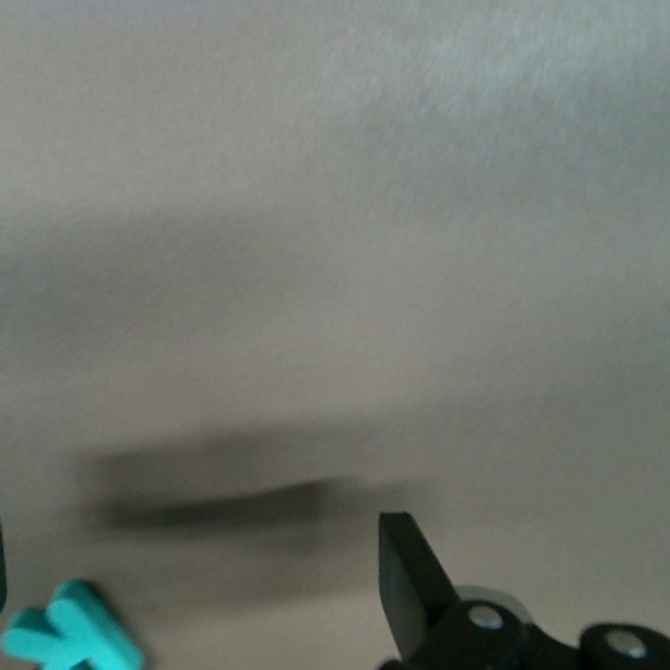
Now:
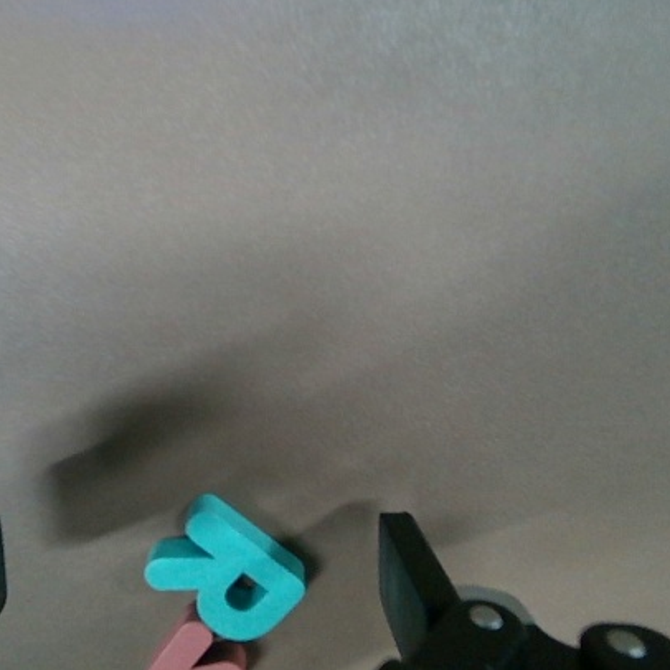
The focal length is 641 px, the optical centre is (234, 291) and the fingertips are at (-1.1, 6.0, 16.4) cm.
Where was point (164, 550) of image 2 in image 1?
[24, 622]
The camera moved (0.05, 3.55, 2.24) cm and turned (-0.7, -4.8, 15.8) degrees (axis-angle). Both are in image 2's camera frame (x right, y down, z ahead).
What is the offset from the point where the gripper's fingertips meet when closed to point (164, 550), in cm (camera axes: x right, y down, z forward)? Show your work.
In image 1: (24, 622)
Lens distortion: small
Without the rotation = (24, 622) rotated by (0.7, 4.8, -15.8) degrees = (176, 643)
Disparity in y = 643 - 550 = 93 px
Pixels from centre = 643 - 291 = 352 px
Depth = (focal length * move down - pixels from centre * move ahead) / disparity = (641 * 3.55 - 352 * 2.24) / 93 = (2275.55 - 788.48) / 93 = 1487.07 / 93 = 16.0 cm
Right of the camera = (x - centre x) * depth / focal length = (164 - 234) * 16.0 / 641 = -1.7 cm
Down from the camera = (y - centre y) * depth / focal length = (550 - 291) * 16.0 / 641 = 6.5 cm
From the fingertips = (right, down, depth) - fingertips = (-1.7, 6.5, 16.0) - (-1.1, 6.0, 16.4) = (-0.6, 0.5, -0.4) cm
Between the fingers? yes
